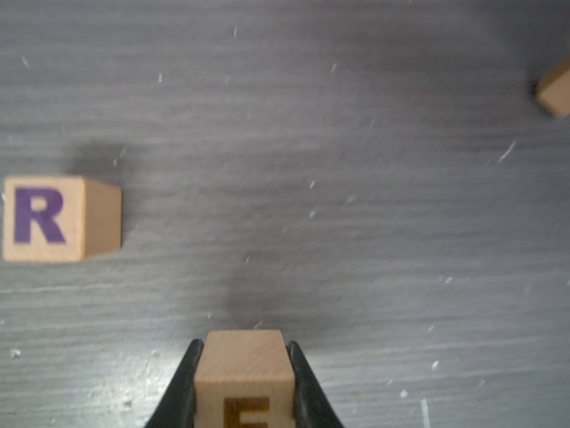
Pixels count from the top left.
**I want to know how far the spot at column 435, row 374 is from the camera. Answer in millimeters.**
130 mm

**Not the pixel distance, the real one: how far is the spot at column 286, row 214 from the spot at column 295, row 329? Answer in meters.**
0.053 m

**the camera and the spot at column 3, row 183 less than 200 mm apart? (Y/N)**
Y

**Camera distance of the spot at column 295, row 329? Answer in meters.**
0.120 m

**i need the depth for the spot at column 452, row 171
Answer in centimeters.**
13.5 cm

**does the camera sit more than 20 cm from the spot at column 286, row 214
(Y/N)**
N

